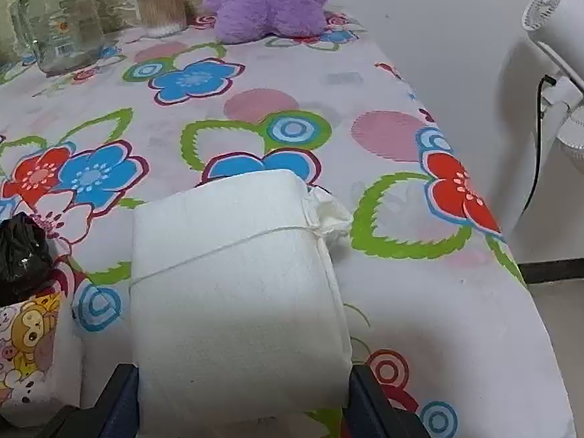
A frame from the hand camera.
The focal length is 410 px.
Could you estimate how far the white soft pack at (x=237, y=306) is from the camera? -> 120 mm.
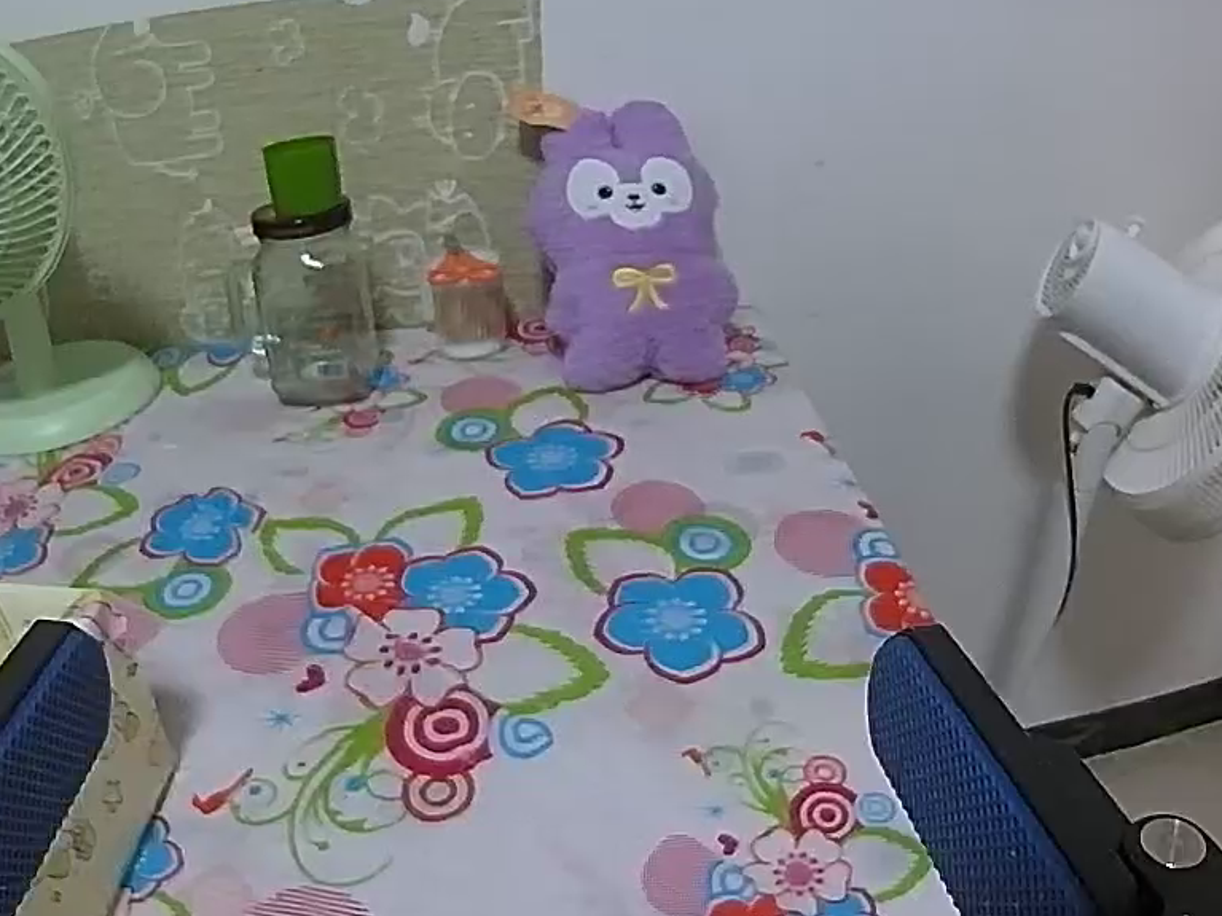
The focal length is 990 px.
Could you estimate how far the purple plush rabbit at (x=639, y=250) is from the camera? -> 686 mm.
